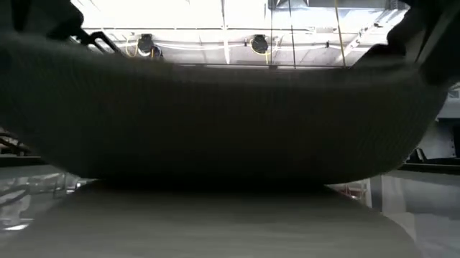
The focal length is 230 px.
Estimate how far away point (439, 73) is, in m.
0.12
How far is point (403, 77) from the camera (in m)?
0.21
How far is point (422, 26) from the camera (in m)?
0.15
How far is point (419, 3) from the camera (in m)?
0.18
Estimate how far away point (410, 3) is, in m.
0.19
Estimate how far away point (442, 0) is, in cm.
14.0
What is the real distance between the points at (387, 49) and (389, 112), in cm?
5.9
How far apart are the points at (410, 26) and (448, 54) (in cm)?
5.3
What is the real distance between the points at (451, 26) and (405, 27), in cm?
4.7
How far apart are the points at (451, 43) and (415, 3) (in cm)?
9.3
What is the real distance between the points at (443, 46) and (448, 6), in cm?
3.7
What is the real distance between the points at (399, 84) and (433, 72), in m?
0.12
